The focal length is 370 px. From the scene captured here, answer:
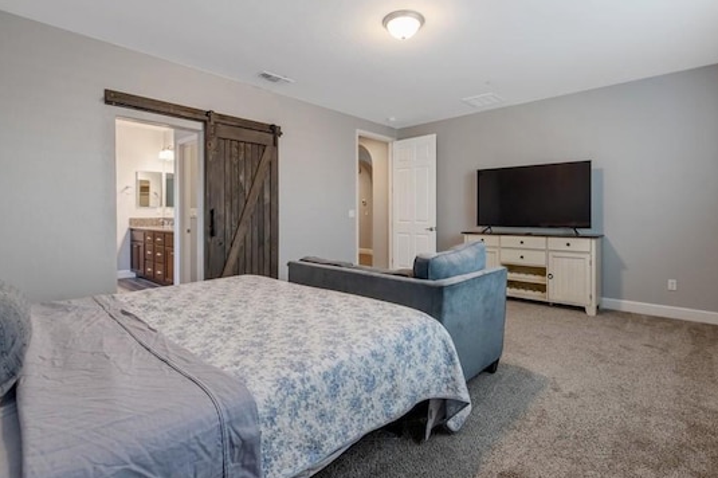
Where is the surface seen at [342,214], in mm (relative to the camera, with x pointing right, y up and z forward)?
(-209, 359, 5286)

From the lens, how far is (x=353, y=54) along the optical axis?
3.32 m

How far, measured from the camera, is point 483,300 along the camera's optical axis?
2.34 m

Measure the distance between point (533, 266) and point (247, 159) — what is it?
11.7 ft

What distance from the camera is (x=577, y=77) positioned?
12.2 feet

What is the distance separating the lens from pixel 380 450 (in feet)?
5.72

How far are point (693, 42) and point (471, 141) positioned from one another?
263 centimetres

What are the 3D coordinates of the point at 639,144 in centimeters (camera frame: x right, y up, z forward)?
(306, 103, 381)

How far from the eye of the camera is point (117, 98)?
329 centimetres

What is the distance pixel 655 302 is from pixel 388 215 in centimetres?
392

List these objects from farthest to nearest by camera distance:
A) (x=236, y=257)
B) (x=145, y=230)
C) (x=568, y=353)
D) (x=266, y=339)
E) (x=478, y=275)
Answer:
1. (x=145, y=230)
2. (x=236, y=257)
3. (x=568, y=353)
4. (x=478, y=275)
5. (x=266, y=339)

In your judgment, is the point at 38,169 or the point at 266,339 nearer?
the point at 266,339

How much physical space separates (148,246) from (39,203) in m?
3.21

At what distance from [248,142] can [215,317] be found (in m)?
2.88

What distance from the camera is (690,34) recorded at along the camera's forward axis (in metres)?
2.78

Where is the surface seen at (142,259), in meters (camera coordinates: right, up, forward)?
(-3.43, -0.32, 6.24)

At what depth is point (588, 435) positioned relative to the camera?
1803 millimetres

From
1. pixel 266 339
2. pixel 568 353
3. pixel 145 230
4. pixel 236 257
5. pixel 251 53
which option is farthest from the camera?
pixel 145 230

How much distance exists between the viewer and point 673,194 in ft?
11.9

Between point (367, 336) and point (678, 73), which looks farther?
point (678, 73)

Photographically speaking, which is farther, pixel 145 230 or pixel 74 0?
pixel 145 230

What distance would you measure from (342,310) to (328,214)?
11.0 feet

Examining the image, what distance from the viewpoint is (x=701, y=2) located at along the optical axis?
2.35m
